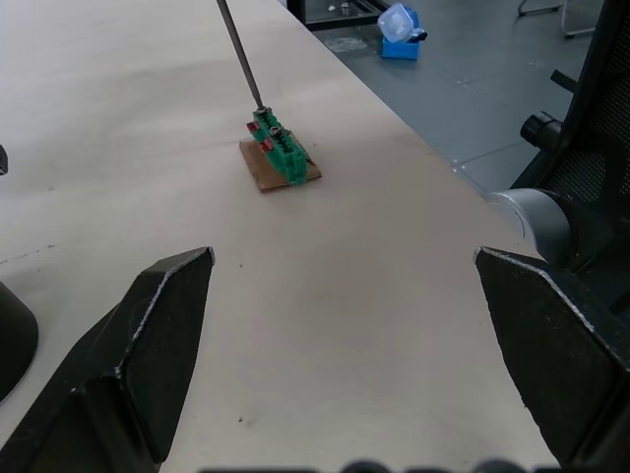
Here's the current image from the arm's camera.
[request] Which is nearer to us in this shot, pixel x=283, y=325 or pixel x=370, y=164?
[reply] pixel x=283, y=325
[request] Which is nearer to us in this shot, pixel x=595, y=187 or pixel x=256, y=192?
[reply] pixel x=256, y=192
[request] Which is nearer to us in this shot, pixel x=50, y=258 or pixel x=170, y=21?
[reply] pixel x=50, y=258
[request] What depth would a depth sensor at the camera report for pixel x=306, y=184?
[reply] 17.9 centimetres
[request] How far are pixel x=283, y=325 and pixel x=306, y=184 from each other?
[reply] 7.2 centimetres
